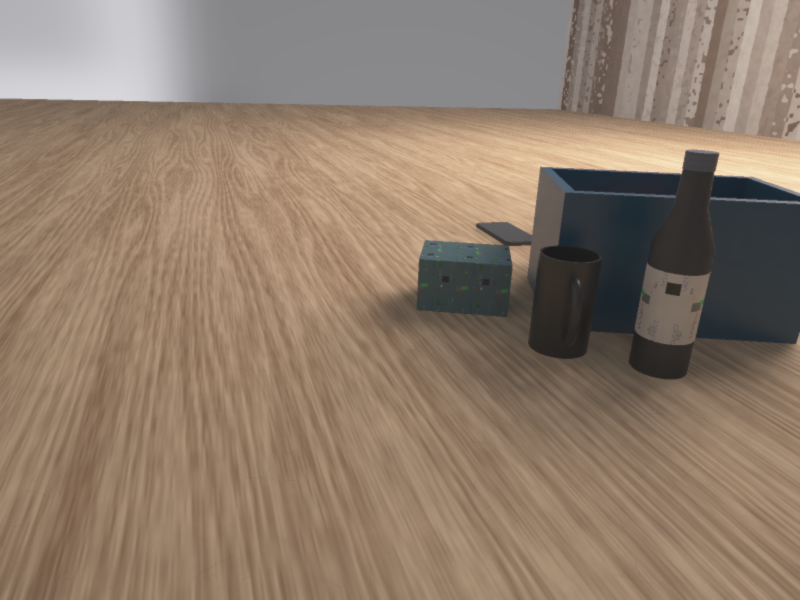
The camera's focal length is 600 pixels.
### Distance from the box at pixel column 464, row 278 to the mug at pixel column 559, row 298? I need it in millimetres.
151 millimetres

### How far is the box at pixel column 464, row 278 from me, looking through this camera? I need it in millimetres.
768 millimetres

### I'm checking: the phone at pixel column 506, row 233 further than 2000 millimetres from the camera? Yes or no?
no

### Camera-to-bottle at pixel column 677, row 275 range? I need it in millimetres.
596 millimetres

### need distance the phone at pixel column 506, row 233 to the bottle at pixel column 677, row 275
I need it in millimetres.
575 millimetres

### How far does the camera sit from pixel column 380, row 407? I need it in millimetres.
561 millimetres

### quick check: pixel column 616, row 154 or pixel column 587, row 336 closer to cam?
pixel column 587, row 336

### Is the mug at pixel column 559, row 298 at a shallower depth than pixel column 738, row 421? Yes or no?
no

